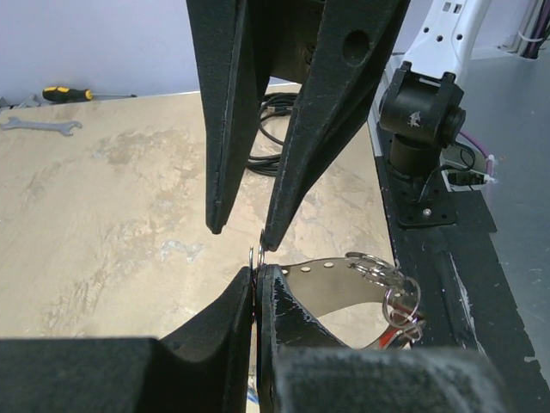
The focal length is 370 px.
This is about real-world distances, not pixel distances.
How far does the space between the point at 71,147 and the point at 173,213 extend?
26.6cm

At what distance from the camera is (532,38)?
61.5 centimetres

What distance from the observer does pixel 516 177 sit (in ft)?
1.565

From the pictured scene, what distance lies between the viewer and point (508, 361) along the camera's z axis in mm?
343

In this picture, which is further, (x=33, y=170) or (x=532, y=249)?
(x=33, y=170)

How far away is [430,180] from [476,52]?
1.160ft

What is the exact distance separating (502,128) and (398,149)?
7.82 inches

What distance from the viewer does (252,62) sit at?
0.409ft

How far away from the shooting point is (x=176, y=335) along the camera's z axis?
8.0 cm

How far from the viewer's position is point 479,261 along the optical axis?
0.411 meters

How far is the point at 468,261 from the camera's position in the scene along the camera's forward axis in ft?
1.354

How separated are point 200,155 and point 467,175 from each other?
39.0 cm

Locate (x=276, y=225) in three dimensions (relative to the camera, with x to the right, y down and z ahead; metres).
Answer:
(0.001, 0.007, 0.133)

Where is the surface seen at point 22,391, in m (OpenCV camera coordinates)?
(-0.021, 0.015, 0.031)

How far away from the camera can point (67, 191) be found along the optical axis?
571 millimetres

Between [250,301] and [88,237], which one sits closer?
[250,301]

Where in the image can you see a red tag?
(386, 336)

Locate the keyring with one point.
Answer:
(324,287)

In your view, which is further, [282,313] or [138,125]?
[138,125]
